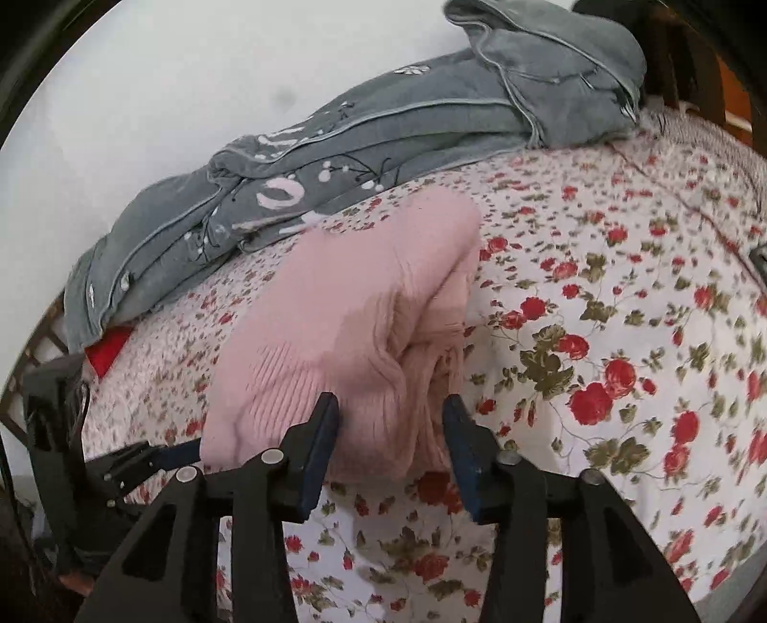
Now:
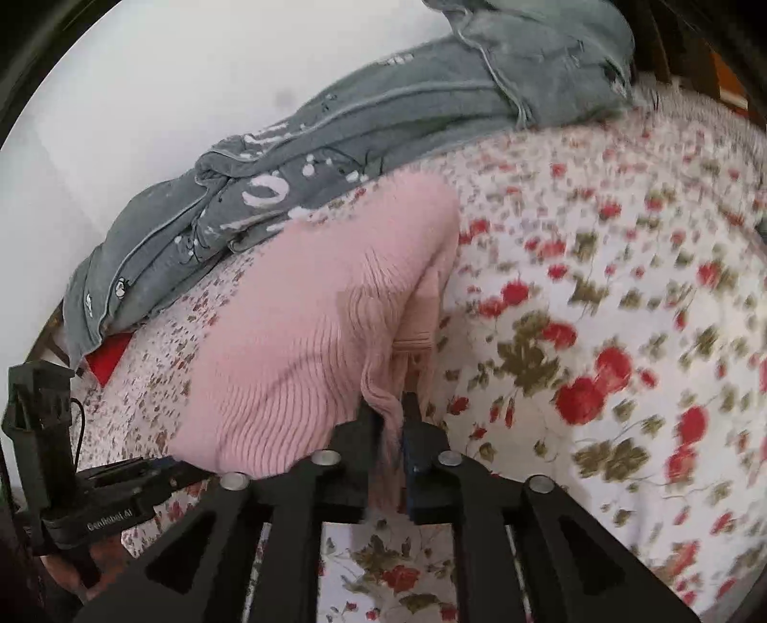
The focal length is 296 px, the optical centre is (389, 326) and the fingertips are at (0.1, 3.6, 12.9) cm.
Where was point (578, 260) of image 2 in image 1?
[589, 280]
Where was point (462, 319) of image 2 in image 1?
[486, 329]
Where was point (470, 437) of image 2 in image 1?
[498, 434]
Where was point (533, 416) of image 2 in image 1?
[551, 417]
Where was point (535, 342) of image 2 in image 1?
[552, 352]
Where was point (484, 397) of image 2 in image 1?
[509, 399]
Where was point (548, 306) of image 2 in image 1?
[563, 321]
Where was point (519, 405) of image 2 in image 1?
[539, 407]
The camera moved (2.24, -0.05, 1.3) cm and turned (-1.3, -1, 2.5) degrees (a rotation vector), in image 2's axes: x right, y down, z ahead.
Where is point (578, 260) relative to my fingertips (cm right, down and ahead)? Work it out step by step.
Same point in image 1: (589, 280)
Lens distortion: too large to triangulate
Depth by eye ≈ 15.6 cm
Right of the camera ≈ 11.9 cm
Down from the camera ≈ -4.1 cm
Offset = (right, down, depth) − fingertips = (11.9, -4.1, 15.6) − (0.1, 3.6, 12.9) = (11.8, -7.7, 2.7) cm
Between the fingers? no
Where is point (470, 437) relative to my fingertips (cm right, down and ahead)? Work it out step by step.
Same point in image 1: (498, 434)
Lens distortion: too large to triangulate
Depth by eye ≈ 12.2 cm
Right of the camera ≈ 3.6 cm
Down from the camera ≈ 4.9 cm
Offset = (right, down, depth) − fingertips = (3.6, 4.9, 12.2) − (0.1, 3.6, 12.9) = (3.5, 1.3, -0.7) cm
Between the fingers? maybe
